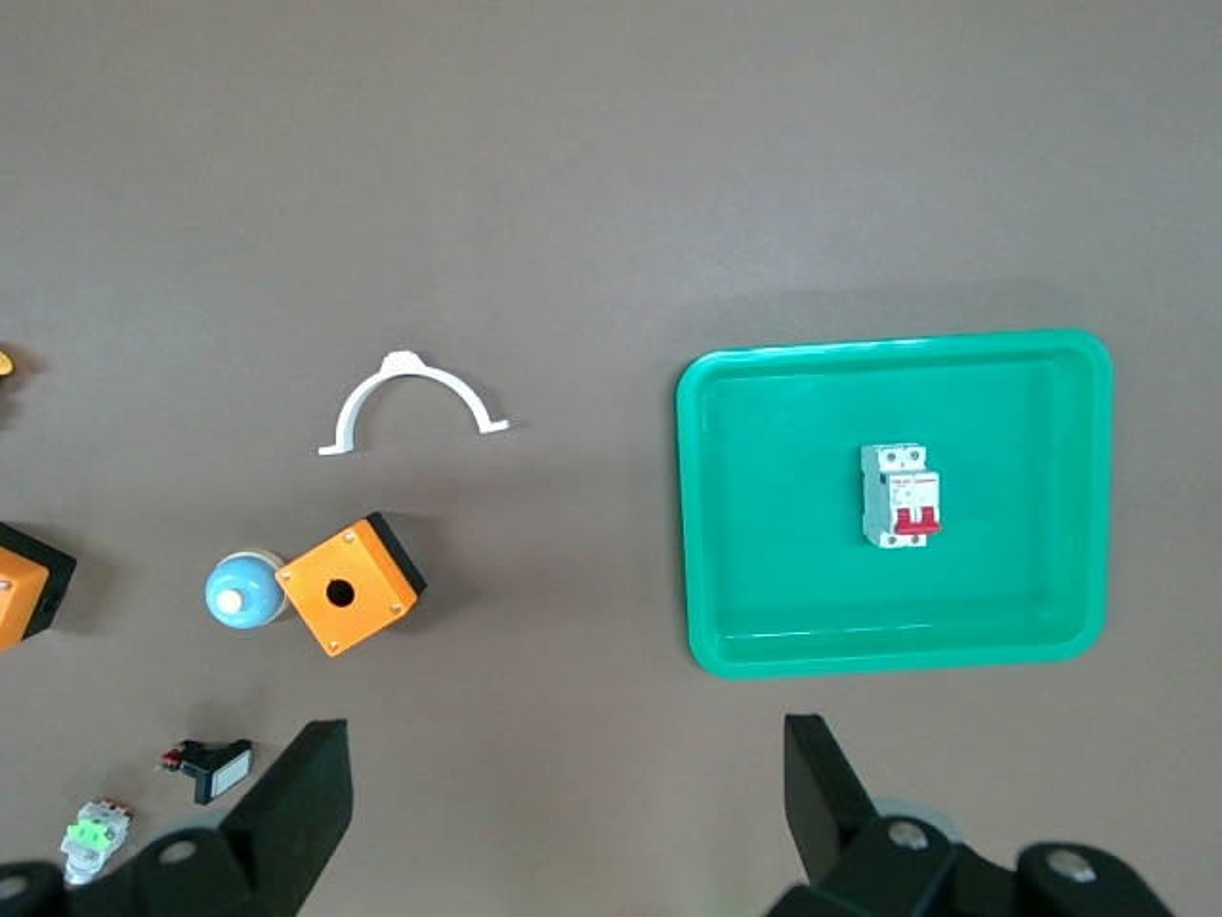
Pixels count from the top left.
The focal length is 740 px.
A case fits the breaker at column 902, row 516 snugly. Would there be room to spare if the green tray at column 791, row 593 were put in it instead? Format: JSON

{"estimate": "no"}

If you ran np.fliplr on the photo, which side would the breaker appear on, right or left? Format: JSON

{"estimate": "left"}

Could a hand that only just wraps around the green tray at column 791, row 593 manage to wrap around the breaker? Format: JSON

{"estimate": "yes"}

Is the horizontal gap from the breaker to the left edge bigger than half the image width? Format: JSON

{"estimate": "yes"}

